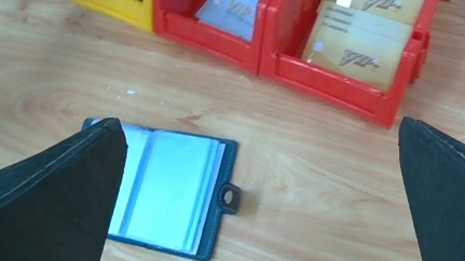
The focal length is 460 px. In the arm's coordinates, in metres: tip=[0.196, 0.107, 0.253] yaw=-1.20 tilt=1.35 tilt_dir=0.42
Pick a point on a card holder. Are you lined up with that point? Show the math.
Card holder: at (178, 191)
Going straight down, the gripper lands at: (325, 235)
Gap right in the image ≈ -0.122 m
Gap up in the image ≈ 0.039 m
Image right, in the arm's axes = (cos(yaw), sin(yaw)) = (cos(-1.20), sin(-1.20)) = (0.362, -0.932)
Image up, in the arm's axes = (-sin(yaw), cos(yaw)) = (0.932, 0.362)
Move = gap right · image right + gap up · image up = -0.122 · (0.362, -0.932) + 0.039 · (0.932, 0.362) = (-0.008, 0.128) m
New position = tip + move = (0.196, 0.107) + (-0.008, 0.128) = (0.188, 0.235) m
Distance to move = √((-0.008)² + 0.128²) = 0.128 m
Lined up (within 0.02 m)? 0.128 ≥ 0.02, so no
